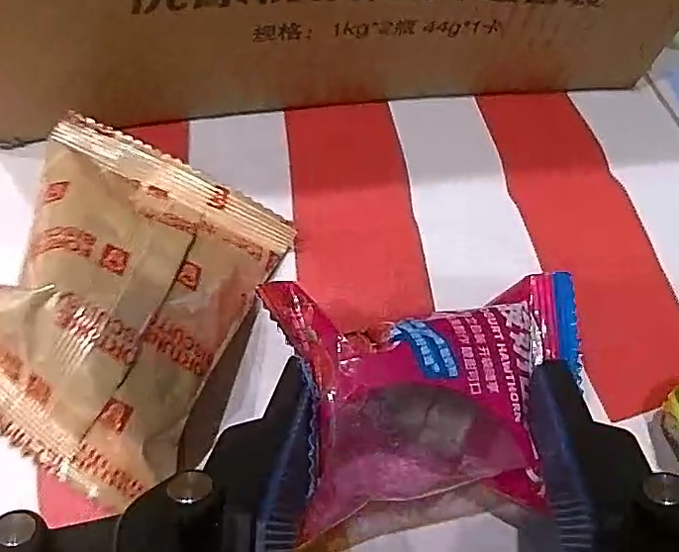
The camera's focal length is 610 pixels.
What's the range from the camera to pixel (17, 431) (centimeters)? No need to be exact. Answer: About 10 cm.
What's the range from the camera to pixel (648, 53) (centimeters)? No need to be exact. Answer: About 19 cm.
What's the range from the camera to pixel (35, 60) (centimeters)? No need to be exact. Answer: About 14 cm.
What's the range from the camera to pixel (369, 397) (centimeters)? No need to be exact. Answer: About 11 cm.
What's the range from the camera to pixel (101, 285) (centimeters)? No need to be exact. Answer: About 11 cm.
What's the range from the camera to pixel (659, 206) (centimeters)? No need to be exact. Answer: About 18 cm.
